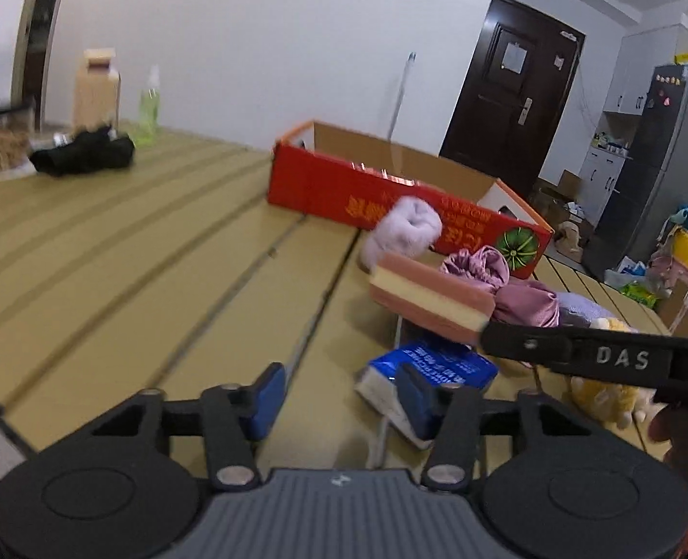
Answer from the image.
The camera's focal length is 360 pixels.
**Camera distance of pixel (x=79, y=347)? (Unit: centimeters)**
approx. 15.9 centimeters

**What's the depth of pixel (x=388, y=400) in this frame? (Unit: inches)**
approx. 7.0 inches

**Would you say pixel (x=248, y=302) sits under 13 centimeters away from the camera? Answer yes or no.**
no

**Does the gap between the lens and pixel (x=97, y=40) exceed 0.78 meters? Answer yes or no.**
yes

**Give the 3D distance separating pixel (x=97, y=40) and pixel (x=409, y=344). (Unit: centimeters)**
approx. 262.8 centimeters

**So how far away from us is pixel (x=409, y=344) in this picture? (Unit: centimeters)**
approx. 20.7 centimeters

